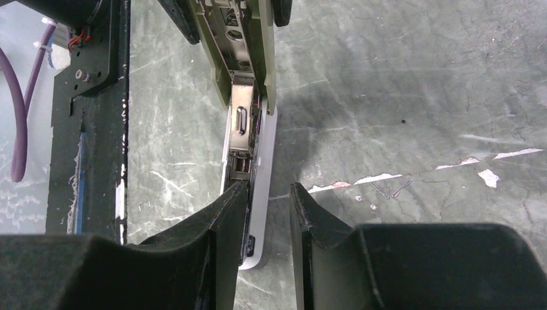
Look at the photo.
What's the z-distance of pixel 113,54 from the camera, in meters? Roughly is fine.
0.28 meters
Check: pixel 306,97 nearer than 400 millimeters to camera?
yep
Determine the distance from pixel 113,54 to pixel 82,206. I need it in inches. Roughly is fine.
6 inches
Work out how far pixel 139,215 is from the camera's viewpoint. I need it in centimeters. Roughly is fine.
23 centimeters
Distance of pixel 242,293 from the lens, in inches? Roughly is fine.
7 inches
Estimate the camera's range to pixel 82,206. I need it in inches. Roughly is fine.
10 inches
